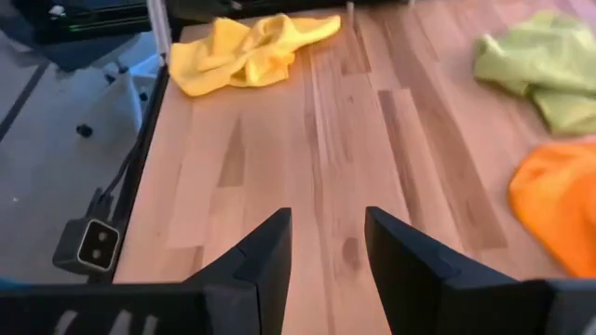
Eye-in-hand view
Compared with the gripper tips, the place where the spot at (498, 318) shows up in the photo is lower.
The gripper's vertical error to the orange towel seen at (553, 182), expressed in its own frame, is 2.5 in down.
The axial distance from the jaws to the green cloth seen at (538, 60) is 11.8 in.
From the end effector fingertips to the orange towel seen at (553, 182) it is 12.2 in.
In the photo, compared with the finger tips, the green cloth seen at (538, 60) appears higher.
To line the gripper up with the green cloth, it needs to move 11.1 in to the right.
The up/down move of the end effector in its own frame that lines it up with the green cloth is 2.0 in up.
